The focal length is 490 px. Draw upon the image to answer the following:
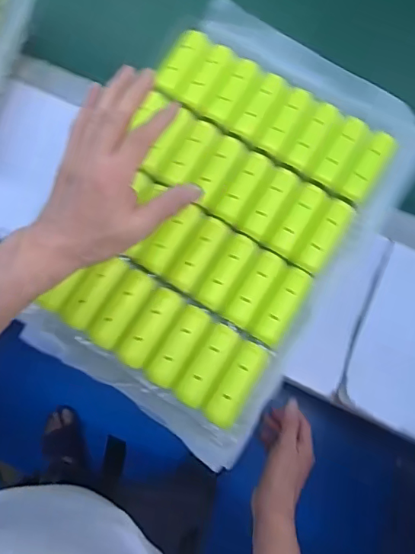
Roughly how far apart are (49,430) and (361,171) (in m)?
1.305

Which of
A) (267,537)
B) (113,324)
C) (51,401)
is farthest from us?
(51,401)

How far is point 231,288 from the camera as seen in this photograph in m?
0.469

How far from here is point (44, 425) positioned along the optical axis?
4.954ft

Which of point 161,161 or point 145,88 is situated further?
point 161,161

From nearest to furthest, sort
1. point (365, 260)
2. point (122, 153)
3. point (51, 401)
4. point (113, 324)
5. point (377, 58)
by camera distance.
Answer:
point (122, 153), point (113, 324), point (365, 260), point (377, 58), point (51, 401)

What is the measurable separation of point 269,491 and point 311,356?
186mm

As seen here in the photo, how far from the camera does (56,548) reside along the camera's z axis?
0.409m

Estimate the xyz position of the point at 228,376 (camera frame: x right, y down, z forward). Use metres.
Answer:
(0.019, 0.086, 0.450)

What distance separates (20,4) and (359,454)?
4.594 feet

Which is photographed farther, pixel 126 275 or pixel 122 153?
pixel 126 275

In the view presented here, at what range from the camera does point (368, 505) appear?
1442mm

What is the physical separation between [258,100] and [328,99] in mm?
78

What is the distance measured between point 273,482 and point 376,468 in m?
0.926

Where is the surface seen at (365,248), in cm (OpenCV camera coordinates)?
(23.0, -4.4, 71.0)

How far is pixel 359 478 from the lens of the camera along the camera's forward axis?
58.31 inches

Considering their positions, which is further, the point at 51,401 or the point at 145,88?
the point at 51,401

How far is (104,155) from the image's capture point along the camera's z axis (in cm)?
37.2

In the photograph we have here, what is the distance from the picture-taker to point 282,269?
47.3 cm

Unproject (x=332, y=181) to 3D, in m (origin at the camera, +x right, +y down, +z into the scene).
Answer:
(0.123, -0.095, 0.476)

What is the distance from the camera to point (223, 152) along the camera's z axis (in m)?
0.487

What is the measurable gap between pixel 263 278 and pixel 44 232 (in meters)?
0.200

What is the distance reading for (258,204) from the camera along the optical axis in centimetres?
48.0
